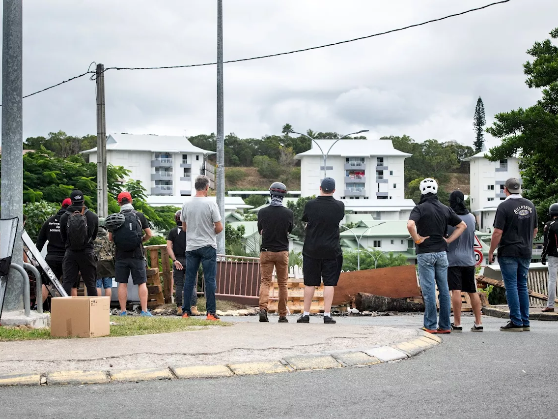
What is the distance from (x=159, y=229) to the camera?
28806 millimetres

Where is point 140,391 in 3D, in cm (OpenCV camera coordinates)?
(-104, 137, 556)

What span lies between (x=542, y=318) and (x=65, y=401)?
35.3ft

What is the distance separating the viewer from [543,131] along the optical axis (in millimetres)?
19977

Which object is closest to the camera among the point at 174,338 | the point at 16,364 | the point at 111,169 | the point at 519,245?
the point at 16,364

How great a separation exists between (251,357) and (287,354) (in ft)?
1.27

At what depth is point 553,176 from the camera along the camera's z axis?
2508cm

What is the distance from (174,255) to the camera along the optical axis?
44.2ft

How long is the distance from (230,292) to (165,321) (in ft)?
25.8

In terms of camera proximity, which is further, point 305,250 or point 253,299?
point 253,299

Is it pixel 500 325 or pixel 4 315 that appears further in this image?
pixel 500 325

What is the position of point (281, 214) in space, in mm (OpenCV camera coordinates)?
(31, 67, 10540)

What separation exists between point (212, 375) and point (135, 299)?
9516 millimetres

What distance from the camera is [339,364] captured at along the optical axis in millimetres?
6859

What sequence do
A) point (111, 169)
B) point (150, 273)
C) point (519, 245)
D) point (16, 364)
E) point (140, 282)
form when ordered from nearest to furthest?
point (16, 364) → point (519, 245) → point (140, 282) → point (150, 273) → point (111, 169)

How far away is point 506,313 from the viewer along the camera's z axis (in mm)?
15385

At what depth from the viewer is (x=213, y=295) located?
33.7ft

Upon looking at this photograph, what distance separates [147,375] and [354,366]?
196 cm

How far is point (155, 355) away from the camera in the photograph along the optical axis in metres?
6.67

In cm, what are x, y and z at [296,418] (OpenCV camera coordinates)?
(11, 135, 477)

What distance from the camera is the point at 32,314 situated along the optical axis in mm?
9424

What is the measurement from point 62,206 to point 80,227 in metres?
1.47

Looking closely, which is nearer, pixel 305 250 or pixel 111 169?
pixel 305 250
